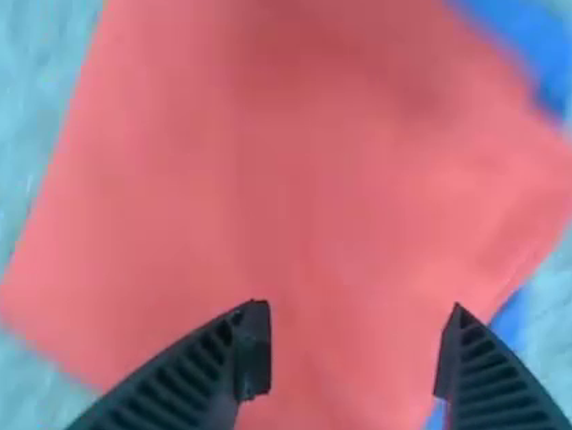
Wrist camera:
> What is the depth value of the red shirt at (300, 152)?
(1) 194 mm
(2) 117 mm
1
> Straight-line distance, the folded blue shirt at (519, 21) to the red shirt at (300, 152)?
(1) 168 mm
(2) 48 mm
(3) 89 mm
3
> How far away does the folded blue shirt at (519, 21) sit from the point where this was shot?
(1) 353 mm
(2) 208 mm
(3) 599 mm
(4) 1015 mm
2
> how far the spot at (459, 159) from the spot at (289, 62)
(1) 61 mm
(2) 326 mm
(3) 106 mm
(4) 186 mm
1
